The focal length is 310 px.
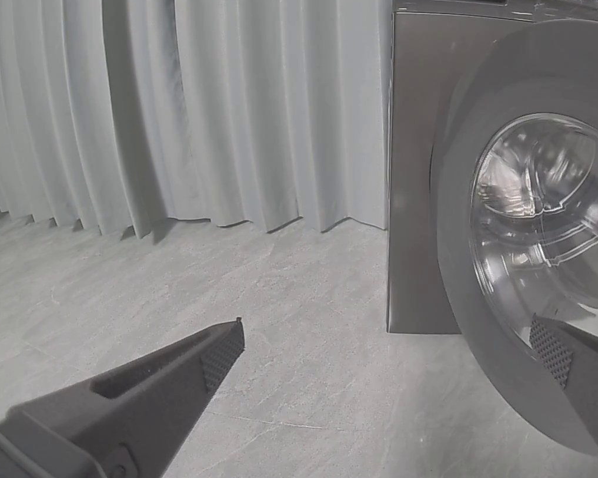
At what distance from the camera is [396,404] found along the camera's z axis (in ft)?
1.992

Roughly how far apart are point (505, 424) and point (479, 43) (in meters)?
0.718

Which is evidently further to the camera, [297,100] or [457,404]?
[297,100]

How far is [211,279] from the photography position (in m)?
1.023

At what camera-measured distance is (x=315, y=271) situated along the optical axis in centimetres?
99.7

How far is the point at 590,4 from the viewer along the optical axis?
0.733 feet

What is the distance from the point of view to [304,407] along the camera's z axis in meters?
0.646

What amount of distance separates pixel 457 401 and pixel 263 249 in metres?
0.776

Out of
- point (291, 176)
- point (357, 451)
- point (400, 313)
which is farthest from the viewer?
point (291, 176)

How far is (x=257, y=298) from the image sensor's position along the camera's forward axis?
3.064ft

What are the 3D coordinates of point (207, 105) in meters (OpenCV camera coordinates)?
(-0.331, -0.436, 0.995)

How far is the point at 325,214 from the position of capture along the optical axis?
1135mm

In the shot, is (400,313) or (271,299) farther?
(271,299)

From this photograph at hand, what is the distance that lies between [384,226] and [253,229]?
20.04 inches

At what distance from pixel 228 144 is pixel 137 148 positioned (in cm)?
34.5

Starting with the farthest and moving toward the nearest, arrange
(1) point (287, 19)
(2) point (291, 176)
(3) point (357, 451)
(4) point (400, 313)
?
(2) point (291, 176) > (1) point (287, 19) > (4) point (400, 313) > (3) point (357, 451)

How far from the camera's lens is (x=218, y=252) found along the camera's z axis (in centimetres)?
114.0

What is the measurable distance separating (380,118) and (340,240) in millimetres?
458

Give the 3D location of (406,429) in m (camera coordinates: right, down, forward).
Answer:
(0.191, 0.394, 0.560)

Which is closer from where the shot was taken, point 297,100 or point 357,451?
point 357,451

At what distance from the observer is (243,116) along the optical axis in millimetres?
986

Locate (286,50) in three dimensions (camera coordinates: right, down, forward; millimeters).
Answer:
(-64, -586, 863)

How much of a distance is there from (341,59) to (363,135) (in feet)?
0.853
